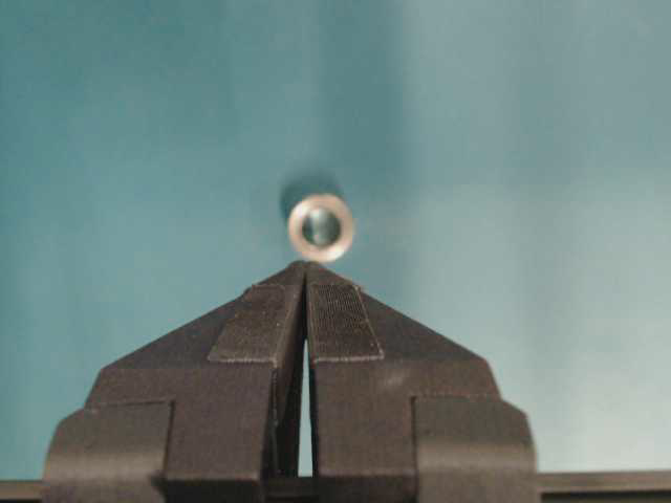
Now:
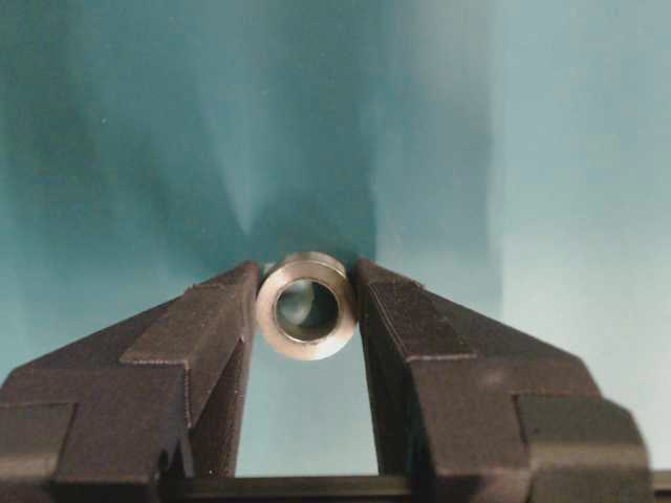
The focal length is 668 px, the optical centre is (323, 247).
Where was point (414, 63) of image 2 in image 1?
[384, 77]
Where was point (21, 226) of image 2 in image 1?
[144, 181]
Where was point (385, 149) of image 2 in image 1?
[368, 130]
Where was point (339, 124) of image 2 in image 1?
[339, 115]
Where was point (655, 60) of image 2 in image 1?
[531, 72]
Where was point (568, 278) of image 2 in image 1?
[486, 210]
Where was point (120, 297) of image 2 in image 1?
[203, 226]
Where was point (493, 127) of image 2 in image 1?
[434, 115]
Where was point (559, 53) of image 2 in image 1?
[472, 70]
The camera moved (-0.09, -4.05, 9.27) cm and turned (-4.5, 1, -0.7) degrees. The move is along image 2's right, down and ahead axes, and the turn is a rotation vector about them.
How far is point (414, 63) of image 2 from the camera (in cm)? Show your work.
In image 1: (384, 77)
Lens distortion: small
With the camera's turn undone = (384, 77) rotated by (4.5, -1, 0.7) degrees = (376, 21)
Shift in y = 21 − 63 = -42 px
Pixels from centre = 21 − 247 = -226 px
Depth = (focal length × move down − pixels from centre × move ahead) / shift = (668 × (-4.05) − (-226) × 9.27) / (-42) = (-2705.4 − (-2095.02)) / (-42) = -610.38 / (-42) = 14.5 cm
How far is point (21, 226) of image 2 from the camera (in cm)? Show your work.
In image 1: (144, 181)
Lens distortion: small
With the camera's turn undone = (144, 181) rotated by (4.5, -1, 0.7) degrees = (131, 125)
Shift in x = 131 − 21 = 110 px
Pixels from centre = 131 − 323 = -192 px
Depth = (focal length × move right − pixels from centre × move ahead) / shift = (668 × (-0.09) − (-192) × 9.27) / 110 = (-60.12 − (-1779.84)) / 110 = 1719.72 / 110 = 15.6 cm
